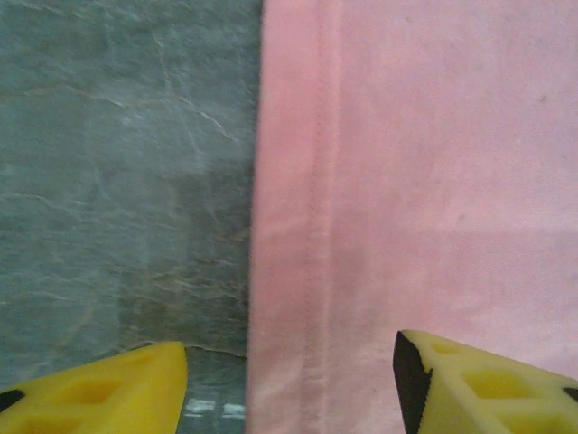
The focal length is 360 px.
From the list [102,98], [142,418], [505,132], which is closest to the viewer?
[142,418]

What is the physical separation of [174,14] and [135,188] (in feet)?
0.167

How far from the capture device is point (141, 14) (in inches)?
3.90

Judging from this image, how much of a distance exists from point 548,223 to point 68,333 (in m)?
0.161

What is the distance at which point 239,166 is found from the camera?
0.348 feet

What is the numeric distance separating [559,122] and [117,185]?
0.483 ft

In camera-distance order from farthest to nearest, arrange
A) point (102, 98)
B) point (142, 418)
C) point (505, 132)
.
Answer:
point (505, 132) → point (102, 98) → point (142, 418)

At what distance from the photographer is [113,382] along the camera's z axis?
0.071 metres

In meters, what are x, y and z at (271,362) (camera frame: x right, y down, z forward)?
(-0.004, 0.045, 0.111)

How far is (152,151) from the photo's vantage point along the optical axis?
102 millimetres

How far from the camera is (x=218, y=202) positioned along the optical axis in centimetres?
10.6

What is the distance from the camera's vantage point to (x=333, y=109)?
0.360ft

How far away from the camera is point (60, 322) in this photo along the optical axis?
0.101 meters

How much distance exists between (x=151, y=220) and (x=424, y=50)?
10.0 centimetres

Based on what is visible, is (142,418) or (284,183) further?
(284,183)

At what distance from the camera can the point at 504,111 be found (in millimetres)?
119

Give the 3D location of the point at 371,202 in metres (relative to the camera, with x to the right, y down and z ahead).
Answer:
(0.028, -0.005, 0.114)

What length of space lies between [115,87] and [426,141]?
96 millimetres

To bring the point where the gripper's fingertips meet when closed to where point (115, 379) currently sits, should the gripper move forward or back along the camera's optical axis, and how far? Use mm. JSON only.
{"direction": "back", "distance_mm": 23}

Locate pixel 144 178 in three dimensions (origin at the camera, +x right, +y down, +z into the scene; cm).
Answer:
(-4.0, -1.1, 10.2)

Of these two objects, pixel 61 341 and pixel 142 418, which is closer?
pixel 142 418

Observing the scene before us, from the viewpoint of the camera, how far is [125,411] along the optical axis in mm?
62

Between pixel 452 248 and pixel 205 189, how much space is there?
0.083m

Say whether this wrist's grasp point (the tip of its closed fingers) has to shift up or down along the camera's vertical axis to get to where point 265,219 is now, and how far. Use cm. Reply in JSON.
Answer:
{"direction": "up", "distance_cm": 3.4}

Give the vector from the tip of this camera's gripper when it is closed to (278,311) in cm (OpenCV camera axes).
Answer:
(-0.3, -0.6, 1.7)

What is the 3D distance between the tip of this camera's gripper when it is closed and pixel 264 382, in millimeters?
26
